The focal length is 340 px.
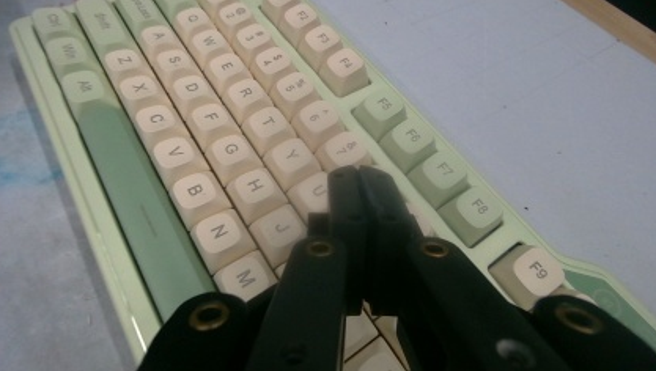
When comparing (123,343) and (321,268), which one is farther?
(123,343)

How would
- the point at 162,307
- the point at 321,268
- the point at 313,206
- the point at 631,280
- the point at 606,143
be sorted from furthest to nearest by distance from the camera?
the point at 606,143 > the point at 631,280 > the point at 313,206 > the point at 162,307 > the point at 321,268

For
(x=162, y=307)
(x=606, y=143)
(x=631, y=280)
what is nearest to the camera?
(x=162, y=307)

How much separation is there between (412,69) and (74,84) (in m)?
0.181

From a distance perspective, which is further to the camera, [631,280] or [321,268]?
[631,280]

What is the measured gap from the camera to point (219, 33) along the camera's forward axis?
16.3 cm

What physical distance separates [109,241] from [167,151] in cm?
3.7

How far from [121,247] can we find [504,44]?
0.882 ft

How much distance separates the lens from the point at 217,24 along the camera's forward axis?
0.170 meters

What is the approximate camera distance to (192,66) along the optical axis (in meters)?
0.153

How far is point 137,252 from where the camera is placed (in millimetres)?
110

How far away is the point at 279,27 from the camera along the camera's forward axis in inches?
6.84

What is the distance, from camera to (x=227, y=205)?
0.404ft

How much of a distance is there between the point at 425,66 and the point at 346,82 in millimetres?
94

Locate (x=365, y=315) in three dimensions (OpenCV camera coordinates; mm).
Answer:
(10, 36, 94)

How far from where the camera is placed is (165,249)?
0.112 metres

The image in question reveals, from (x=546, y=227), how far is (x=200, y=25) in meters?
0.199

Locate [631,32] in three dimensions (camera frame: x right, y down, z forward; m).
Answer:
(0.260, -0.131, 0.292)

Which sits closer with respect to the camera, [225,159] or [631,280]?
[225,159]

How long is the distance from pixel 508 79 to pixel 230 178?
0.651 ft

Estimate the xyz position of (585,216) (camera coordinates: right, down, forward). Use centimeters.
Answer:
(13.6, 1.6, 17.8)

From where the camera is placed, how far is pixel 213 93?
0.483 feet

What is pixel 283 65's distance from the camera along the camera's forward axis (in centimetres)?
15.3
